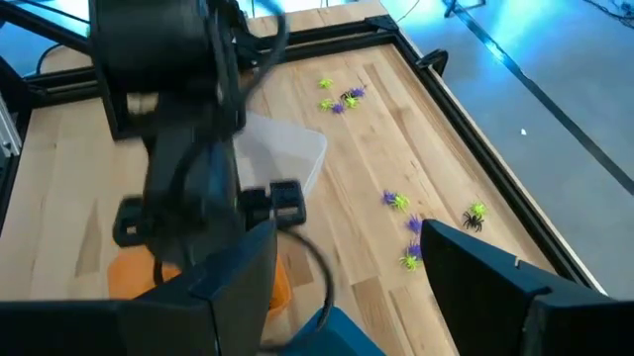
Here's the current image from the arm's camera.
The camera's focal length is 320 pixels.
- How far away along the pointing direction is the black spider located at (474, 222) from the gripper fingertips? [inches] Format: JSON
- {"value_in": 12.9}
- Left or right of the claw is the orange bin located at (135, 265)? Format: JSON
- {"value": "left"}
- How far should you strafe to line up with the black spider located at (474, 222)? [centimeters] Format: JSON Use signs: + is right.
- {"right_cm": 21.3}
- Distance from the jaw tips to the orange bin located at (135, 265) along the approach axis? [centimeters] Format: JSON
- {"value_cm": 22.3}
